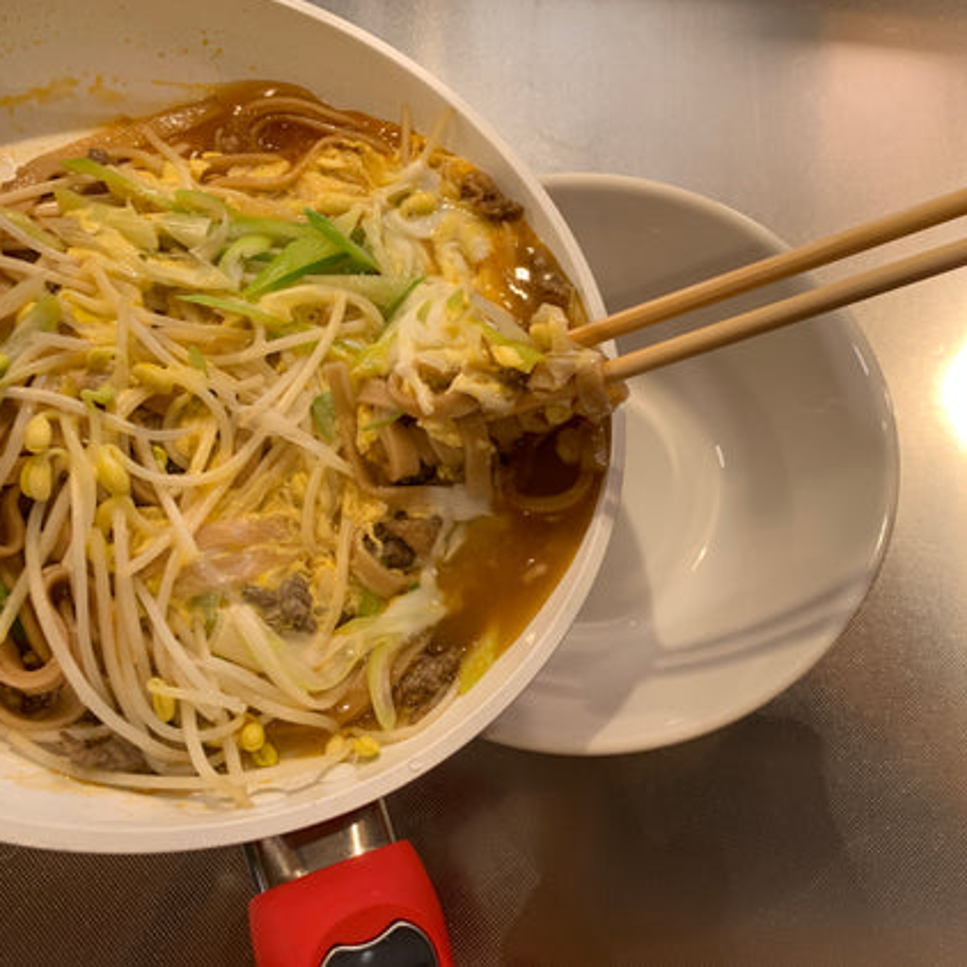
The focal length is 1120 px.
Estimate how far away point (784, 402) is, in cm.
50.0
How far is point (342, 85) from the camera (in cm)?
42.7
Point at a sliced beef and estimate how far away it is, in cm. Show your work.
Location: (104, 755)
Endpoints: (63, 743), (150, 768)
Apparent size = √((150 − 63)² + (768 − 743)²) = 91 px
Real size ≈ 3.0 cm
Depth = focal length × real size / apparent size = 1120 × 3.0 / 91 = 36.9 cm
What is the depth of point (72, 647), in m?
0.371
